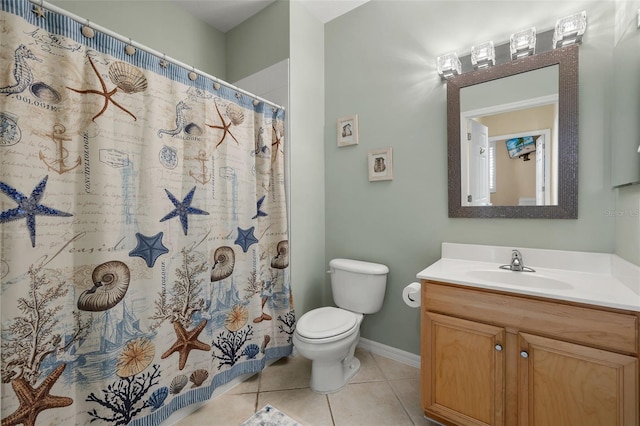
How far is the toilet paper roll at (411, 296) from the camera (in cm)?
144.8
